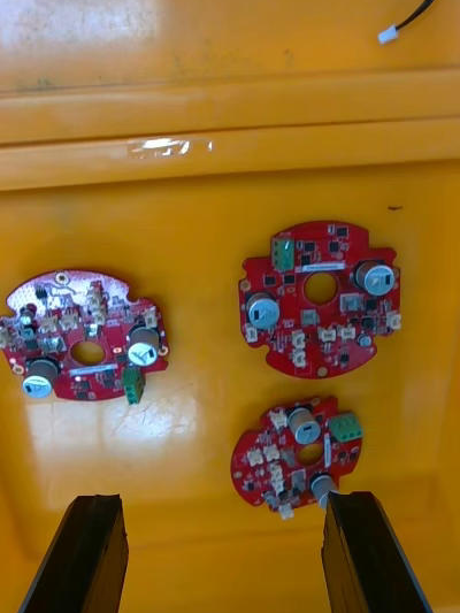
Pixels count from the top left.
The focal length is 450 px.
### From the camera's point of view, which is nearer: the point at (116, 374) or the point at (284, 513)?
Measured from the camera, the closer of the point at (116, 374) and the point at (284, 513) is the point at (116, 374).

### Tell me the distance from the viewpoint to the smallest-looking board near (296, 454). A rough figure will do.
The distance from the camera to the smallest-looking board near (296, 454) is 30 centimeters.

### Depth estimate for the point at (225, 559), please. A rough figure will do.
The z-distance from the camera to the point at (225, 559) is 33 centimeters.

### Roughly how far is the smallest-looking board near (296, 454) from the point at (225, 559) in the actual scene? A rough figure will do.
Measured in 3D, the distance from the smallest-looking board near (296, 454) to the point at (225, 559) is 10 centimeters.

### Tell me the distance from the viewpoint to the point at (162, 0). A rough figure will do.
The camera is separated from the point at (162, 0) by 20 centimeters.

### How far into the scene is the point at (86, 197), counting from the camera? A rough figure will do.
From the lens, the point at (86, 197) is about 23 centimeters away.

### From where this photo was taken, how far away is the point at (158, 480)? A rough figure will do.
Seen from the camera, the point at (158, 480) lies at a depth of 31 centimeters.

